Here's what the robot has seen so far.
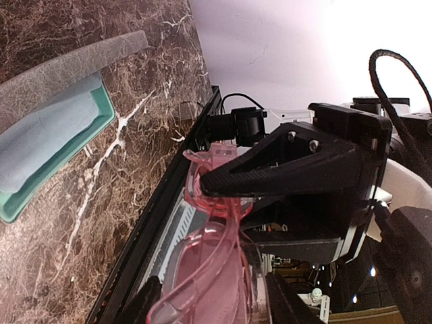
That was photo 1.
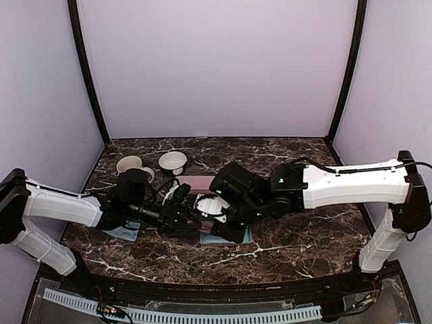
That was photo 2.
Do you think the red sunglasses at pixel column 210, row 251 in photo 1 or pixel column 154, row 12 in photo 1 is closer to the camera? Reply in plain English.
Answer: Pretty sure it's the red sunglasses at pixel column 210, row 251 in photo 1.
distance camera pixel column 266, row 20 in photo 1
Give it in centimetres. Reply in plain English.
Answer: Roughly 55.6 cm.
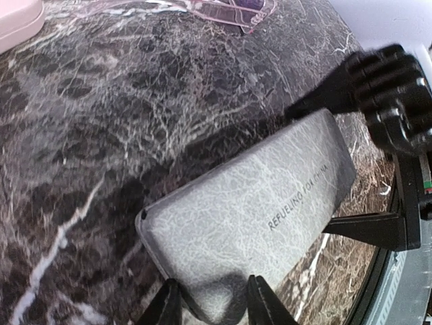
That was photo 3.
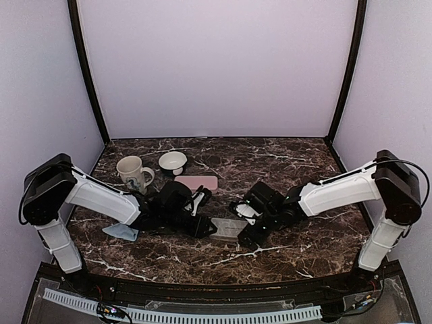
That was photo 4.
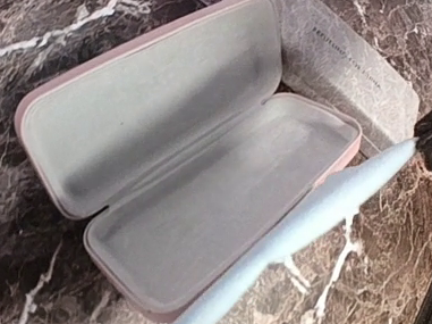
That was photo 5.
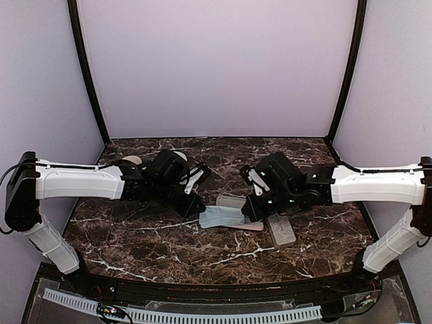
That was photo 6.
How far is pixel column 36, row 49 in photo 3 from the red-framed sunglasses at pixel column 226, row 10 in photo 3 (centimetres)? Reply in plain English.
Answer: Best guess: 16.9 cm.
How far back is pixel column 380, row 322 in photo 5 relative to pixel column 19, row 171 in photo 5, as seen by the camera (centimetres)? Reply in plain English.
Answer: Pixel column 380, row 322 in photo 5 sits 7.2 cm further back.
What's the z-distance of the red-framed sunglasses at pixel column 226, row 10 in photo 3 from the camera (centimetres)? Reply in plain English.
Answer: Maybe 19.1 cm.
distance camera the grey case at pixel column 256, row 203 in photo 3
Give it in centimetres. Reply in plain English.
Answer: 10.7 cm from the camera.
